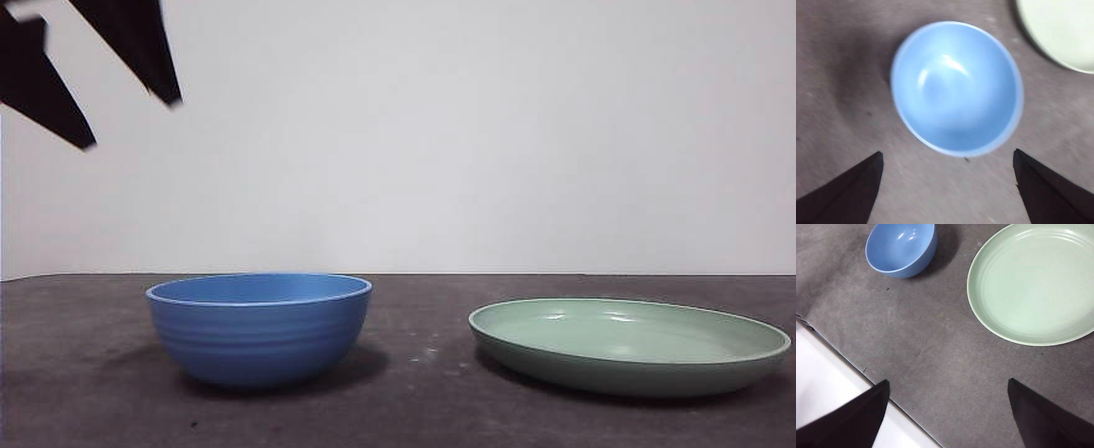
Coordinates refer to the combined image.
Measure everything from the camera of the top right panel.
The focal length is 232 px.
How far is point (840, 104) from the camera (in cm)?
25.7
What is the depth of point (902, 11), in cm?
29.4
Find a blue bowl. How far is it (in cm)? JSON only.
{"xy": [956, 87], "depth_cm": 28.5}
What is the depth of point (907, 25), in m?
0.292
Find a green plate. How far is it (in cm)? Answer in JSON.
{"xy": [1068, 19], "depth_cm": 35.4}
